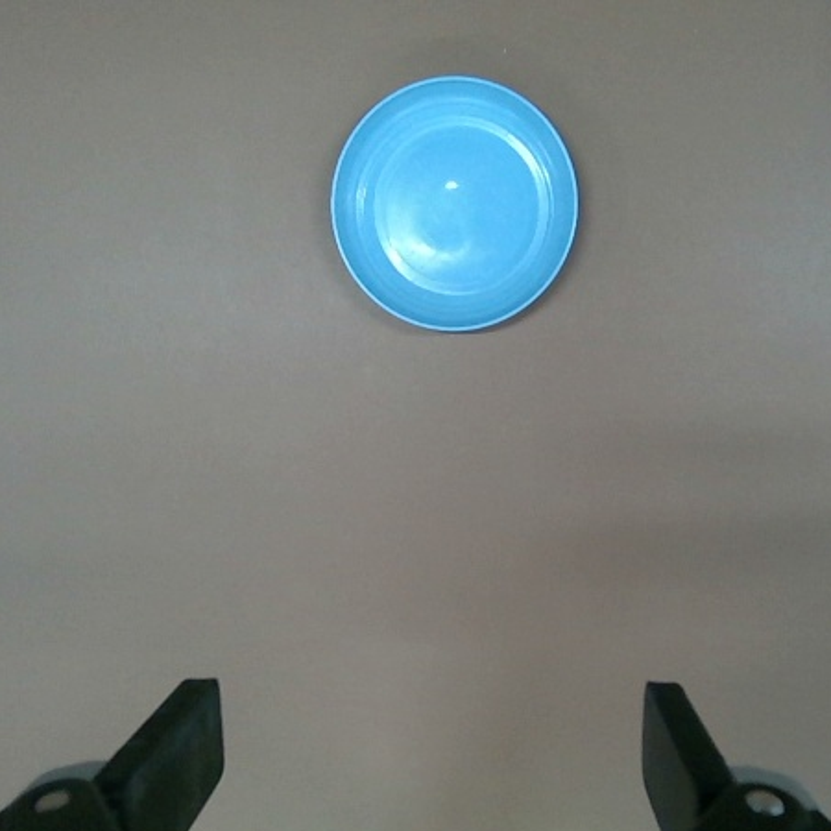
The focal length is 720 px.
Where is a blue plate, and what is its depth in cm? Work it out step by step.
Position in the image: (455, 202)
Endpoints: (454, 76), (454, 331)
Size in the image = 331 − 76 = 255 px
Actual size ≈ 20.0 cm
Depth = focal length × actual size / size in the image = 720 × 20.0 / 255 = 56.5 cm
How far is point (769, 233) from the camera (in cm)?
59.5
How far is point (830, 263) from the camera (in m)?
0.60
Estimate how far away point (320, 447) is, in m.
0.63
